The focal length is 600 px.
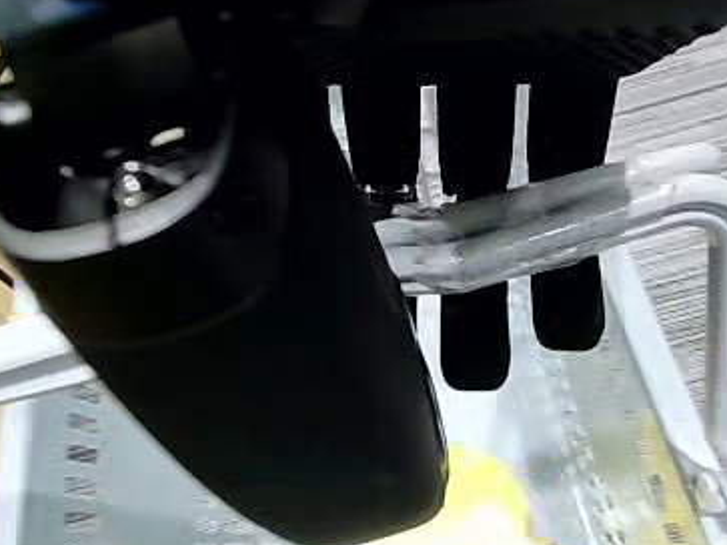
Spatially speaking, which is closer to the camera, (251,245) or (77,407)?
(251,245)

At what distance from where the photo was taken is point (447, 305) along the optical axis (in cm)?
11.6

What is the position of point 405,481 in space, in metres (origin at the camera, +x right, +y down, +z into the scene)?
(0.007, 0.032, 0.092)

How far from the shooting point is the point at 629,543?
10.13 inches

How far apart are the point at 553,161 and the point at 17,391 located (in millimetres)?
119

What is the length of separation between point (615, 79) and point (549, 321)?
0.057 meters

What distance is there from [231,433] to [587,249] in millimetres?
65

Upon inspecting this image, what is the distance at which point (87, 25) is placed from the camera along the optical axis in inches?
2.24

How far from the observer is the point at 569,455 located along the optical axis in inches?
13.88

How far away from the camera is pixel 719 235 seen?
0.107 meters

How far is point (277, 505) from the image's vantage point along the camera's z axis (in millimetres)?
88

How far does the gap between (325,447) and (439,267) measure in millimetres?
37

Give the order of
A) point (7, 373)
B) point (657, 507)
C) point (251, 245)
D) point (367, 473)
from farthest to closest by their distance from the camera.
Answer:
1. point (657, 507)
2. point (7, 373)
3. point (367, 473)
4. point (251, 245)

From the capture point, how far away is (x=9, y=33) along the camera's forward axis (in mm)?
58

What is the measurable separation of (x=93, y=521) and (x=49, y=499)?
2.4 centimetres

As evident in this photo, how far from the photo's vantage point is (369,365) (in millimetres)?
76

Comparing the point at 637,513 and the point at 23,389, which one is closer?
the point at 23,389

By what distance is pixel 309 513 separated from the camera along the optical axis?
3.55 inches

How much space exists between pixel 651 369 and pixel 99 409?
22.2cm

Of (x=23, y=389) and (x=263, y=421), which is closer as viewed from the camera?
(x=263, y=421)

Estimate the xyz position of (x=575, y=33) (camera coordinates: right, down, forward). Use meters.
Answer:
(0.023, -0.026, 0.062)

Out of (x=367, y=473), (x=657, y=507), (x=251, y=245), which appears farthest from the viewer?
(x=657, y=507)

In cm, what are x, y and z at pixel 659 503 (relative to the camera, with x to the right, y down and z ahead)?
(10.6, 8.3, 20.7)
